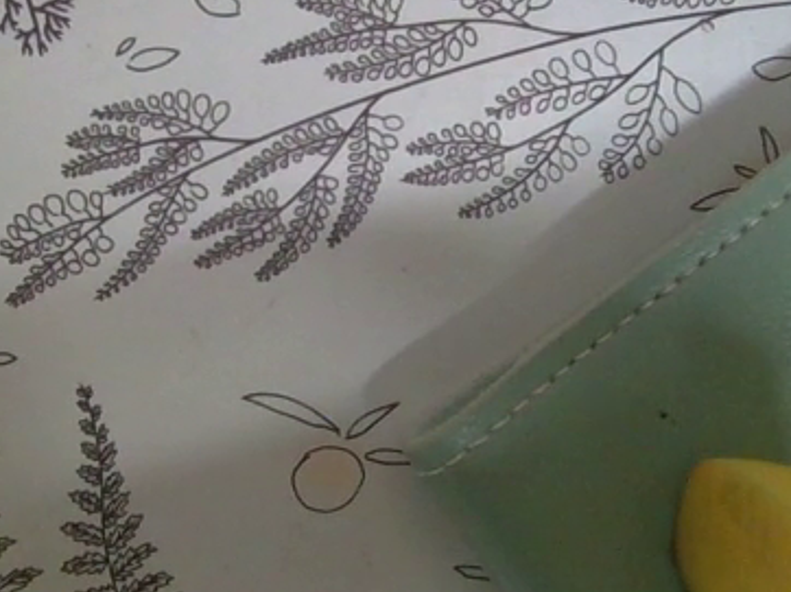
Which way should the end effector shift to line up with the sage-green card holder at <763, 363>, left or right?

right

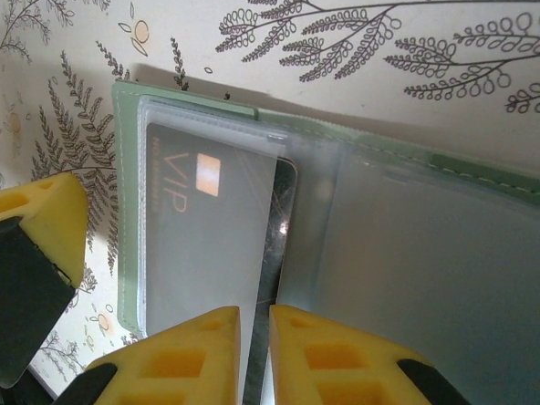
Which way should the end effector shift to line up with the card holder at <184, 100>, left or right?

left

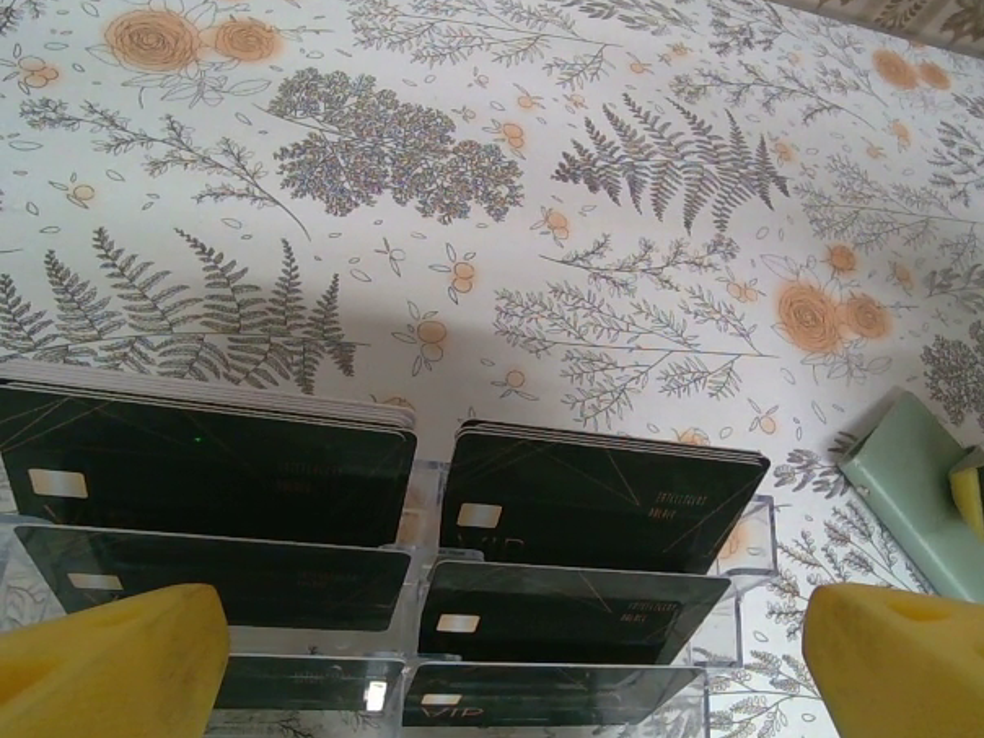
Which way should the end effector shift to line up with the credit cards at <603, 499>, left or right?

right

